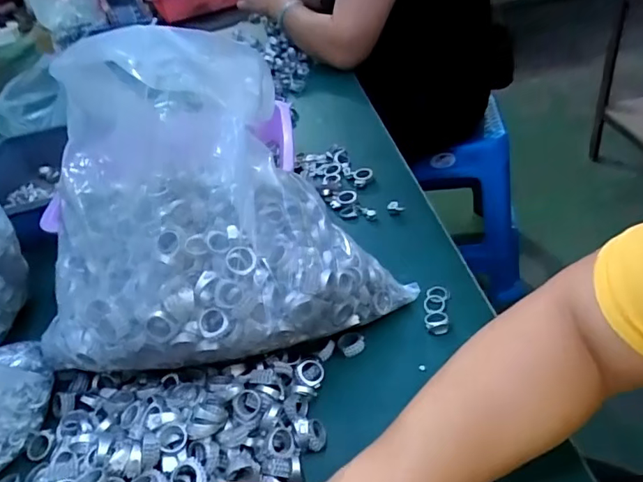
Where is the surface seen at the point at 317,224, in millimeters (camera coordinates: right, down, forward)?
(-3, -15, 459)

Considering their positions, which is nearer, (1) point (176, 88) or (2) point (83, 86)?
(1) point (176, 88)

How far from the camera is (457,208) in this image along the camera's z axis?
60.31 inches

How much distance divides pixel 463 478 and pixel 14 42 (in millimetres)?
1709

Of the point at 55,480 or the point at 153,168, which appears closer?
the point at 55,480

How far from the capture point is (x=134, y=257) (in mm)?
425

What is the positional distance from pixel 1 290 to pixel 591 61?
5.838 ft

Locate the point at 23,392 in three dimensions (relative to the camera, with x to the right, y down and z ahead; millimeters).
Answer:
(-270, 137, 459)

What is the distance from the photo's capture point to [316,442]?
392mm

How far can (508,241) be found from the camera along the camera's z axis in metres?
1.26

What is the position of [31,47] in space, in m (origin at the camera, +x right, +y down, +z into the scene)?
(-0.858, -0.573, 1.504)

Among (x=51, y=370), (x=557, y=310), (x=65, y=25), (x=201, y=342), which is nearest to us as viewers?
(x=557, y=310)

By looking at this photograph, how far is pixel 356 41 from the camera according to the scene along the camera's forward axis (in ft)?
3.55

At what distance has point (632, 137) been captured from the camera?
1.41 meters

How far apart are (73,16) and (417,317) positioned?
1172 millimetres

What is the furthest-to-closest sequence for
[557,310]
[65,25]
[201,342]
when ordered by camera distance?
[65,25], [201,342], [557,310]

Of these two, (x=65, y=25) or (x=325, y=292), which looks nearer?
(x=325, y=292)

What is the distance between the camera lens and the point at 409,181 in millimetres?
635

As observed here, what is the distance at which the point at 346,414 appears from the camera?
0.42 meters

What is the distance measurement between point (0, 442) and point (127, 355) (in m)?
0.15

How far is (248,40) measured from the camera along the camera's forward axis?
1010 millimetres

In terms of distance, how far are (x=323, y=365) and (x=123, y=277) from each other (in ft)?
0.62

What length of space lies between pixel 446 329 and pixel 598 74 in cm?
154.0
